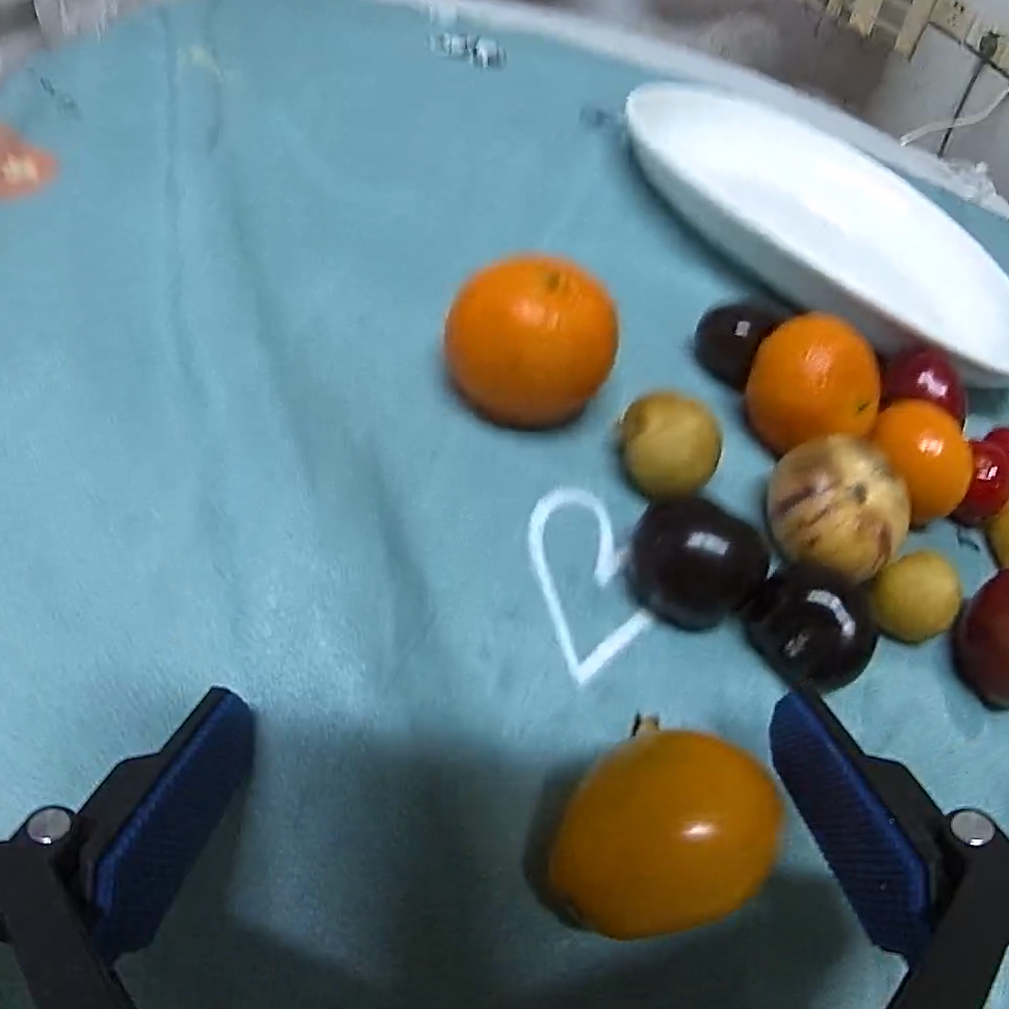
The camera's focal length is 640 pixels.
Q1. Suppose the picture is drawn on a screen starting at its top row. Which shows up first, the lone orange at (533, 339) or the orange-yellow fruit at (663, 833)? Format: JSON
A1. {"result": "the lone orange"}

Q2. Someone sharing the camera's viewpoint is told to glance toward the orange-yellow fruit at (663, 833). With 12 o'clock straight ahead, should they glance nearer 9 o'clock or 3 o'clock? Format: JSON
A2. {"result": "3 o'clock"}

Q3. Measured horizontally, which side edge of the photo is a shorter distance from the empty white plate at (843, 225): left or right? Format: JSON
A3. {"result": "right"}

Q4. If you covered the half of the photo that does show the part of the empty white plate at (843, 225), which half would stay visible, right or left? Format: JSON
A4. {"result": "left"}

